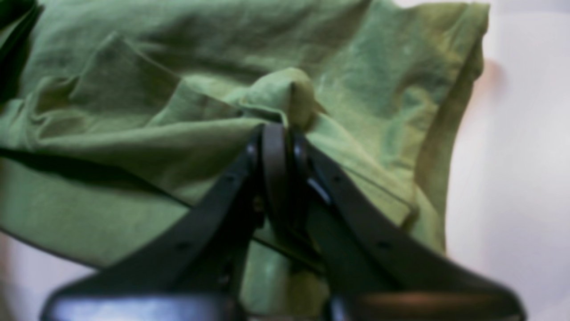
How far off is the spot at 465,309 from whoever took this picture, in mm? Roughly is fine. The estimated depth of the spot at 465,309 from the camera is 38 mm.
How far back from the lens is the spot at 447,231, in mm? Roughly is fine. The spot at 447,231 appears at a camera distance of 127 mm.
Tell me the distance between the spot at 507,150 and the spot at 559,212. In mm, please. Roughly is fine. Measured in 3D, the distance from the spot at 507,150 to the spot at 559,212 is 40 mm.
